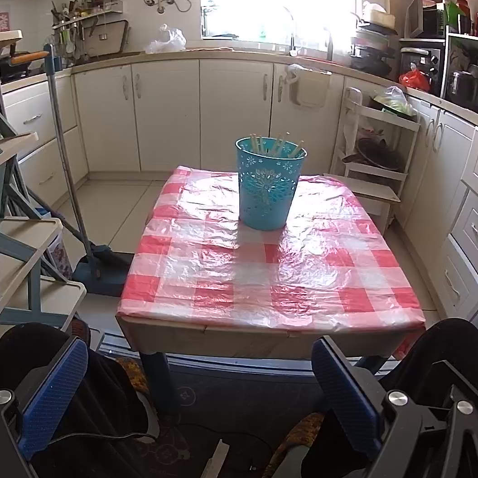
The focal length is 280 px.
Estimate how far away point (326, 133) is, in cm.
126.6
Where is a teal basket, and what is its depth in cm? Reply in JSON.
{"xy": [268, 181], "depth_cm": 47.3}
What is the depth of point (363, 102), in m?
1.009
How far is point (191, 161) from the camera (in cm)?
154.9
